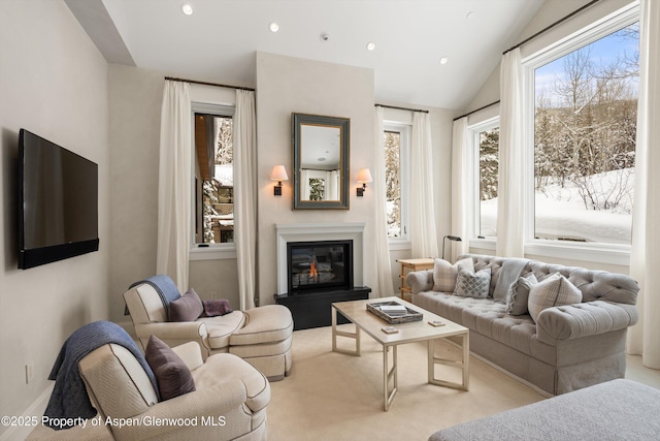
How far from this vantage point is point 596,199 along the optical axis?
11.5 ft

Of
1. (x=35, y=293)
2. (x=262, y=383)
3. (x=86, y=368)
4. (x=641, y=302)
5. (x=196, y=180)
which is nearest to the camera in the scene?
(x=86, y=368)

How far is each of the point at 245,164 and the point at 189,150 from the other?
0.70 meters

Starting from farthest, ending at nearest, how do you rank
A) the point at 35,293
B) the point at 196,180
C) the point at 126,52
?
the point at 196,180
the point at 126,52
the point at 35,293

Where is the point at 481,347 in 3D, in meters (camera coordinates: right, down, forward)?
(1.36, 1.14, 2.91)

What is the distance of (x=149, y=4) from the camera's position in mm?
3387

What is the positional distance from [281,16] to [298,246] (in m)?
2.71

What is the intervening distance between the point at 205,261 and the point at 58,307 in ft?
5.75

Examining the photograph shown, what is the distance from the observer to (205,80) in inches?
164

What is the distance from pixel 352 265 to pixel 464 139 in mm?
2854

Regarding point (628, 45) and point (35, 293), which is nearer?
point (35, 293)

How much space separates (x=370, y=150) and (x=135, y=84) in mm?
3035

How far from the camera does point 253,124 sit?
4.20 meters

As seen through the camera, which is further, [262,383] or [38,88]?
[38,88]

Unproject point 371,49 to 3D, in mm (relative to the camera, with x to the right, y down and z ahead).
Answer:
(547, -2240, 4227)

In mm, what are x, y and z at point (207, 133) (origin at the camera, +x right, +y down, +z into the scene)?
(-1660, -1177, 4387)

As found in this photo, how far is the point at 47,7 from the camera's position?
238 centimetres

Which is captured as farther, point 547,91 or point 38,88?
point 547,91

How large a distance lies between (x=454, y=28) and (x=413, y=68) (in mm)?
690

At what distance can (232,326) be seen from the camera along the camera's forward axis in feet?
9.11

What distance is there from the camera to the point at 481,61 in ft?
15.5

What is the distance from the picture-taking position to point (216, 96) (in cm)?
414

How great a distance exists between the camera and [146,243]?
155 inches
